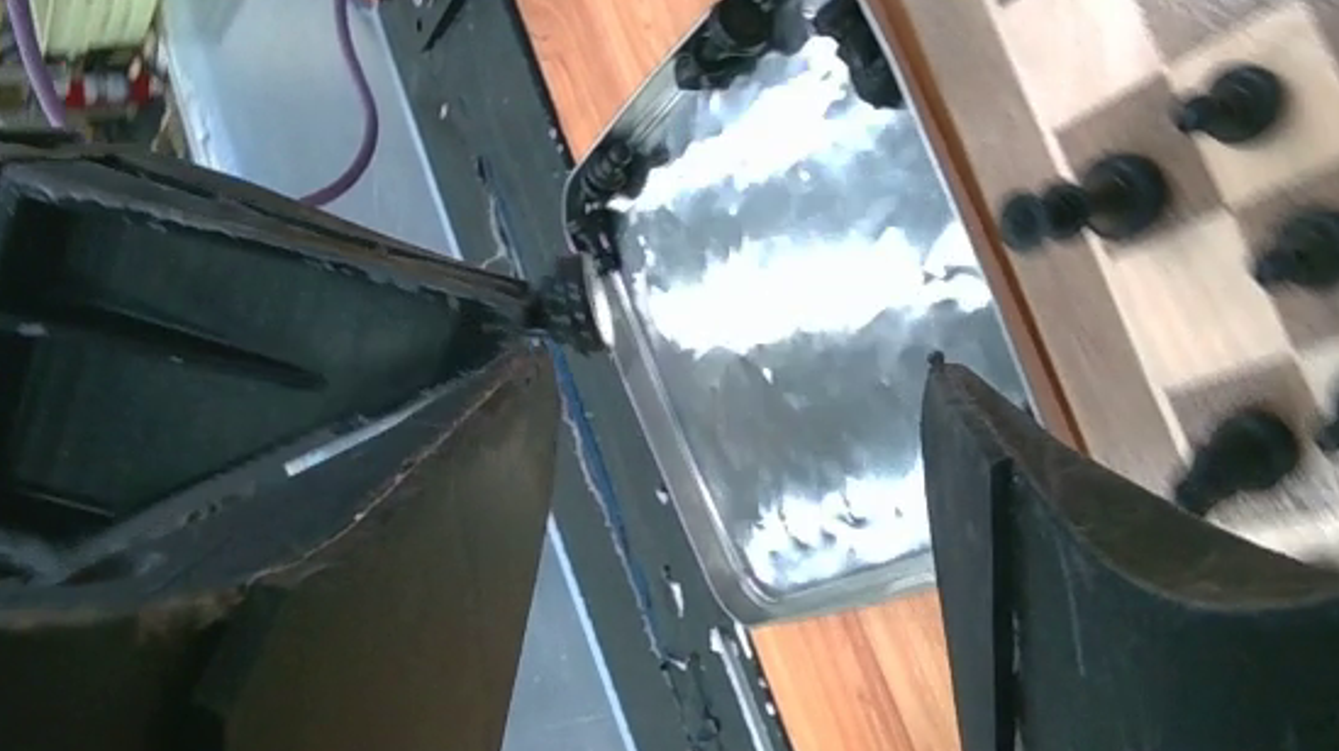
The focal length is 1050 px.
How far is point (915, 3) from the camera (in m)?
0.26
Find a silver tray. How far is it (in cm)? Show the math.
Location: (791, 281)
Endpoints: (689, 35), (905, 589)
Span in the image = sqrt((905 - 689)**2 + (589 - 35)**2) = 595 px
Actual span ~ 18.9 cm
Distance from the camera = focal length * actual span / span in the image = 1050 * 18.9 / 595 = 33.4 cm
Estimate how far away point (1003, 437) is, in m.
0.11
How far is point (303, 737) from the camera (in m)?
0.07
